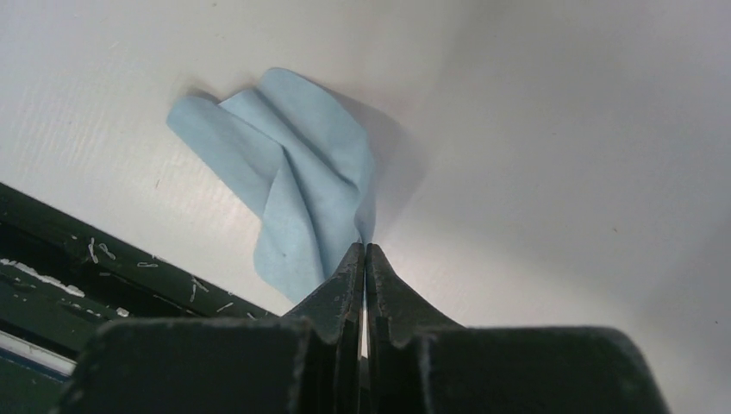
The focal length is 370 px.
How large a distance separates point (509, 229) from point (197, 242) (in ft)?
0.56

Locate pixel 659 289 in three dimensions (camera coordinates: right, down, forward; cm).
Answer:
(16.8, 4.7, 21.2)

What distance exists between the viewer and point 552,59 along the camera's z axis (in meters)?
0.18

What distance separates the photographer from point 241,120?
0.601 feet

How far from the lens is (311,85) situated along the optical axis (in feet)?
0.59

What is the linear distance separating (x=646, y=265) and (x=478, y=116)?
13.0 centimetres

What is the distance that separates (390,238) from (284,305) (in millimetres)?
74

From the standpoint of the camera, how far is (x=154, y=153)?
7.53 inches

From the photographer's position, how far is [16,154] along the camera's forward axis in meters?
0.19

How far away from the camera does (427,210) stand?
199mm

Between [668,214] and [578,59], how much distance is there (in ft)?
0.33

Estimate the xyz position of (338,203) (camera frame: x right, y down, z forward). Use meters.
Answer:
(-0.016, -0.002, 0.195)

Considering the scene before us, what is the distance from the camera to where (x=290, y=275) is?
0.681 feet

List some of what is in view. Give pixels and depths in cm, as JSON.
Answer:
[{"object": "light-blue cloth", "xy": [293, 185], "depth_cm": 19.0}]

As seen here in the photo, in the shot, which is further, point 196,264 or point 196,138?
point 196,264

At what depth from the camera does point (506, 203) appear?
19.8 centimetres

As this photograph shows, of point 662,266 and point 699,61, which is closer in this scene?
point 699,61
